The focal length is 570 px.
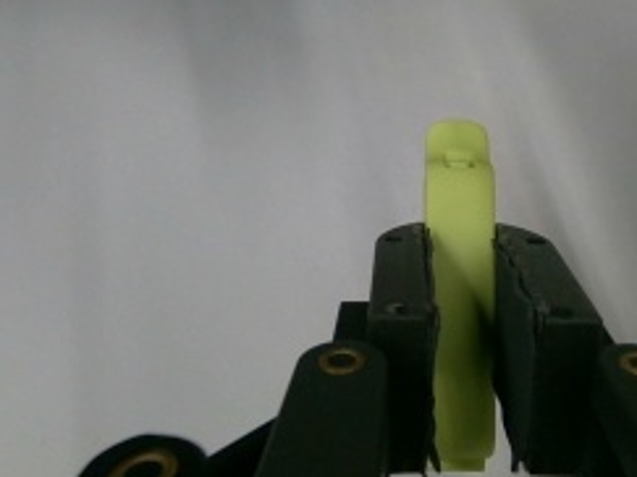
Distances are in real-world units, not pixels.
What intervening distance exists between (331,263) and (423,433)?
0.098m

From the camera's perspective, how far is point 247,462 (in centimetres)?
6.5

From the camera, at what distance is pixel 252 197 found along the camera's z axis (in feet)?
0.604

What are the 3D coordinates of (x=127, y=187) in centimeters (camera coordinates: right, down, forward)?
(-6.2, -1.7, 19.8)

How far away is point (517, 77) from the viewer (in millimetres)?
175

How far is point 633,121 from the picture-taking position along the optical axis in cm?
16.0

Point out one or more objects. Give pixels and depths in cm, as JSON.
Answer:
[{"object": "small lime-green plastic clip", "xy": [457, 294], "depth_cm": 9.1}]

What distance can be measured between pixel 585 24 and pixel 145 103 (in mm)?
153

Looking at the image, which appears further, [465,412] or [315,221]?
[315,221]

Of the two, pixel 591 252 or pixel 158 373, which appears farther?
pixel 158 373

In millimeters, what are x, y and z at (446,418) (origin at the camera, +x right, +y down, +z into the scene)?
(20, 28, 86)

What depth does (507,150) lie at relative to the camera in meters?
0.167

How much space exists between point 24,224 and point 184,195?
5.5 cm

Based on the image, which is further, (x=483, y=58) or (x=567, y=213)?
(x=483, y=58)

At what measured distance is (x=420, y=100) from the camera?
7.14 inches

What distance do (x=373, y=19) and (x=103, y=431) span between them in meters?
0.155

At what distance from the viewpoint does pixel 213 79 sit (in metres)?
0.205

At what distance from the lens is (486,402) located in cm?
8.6
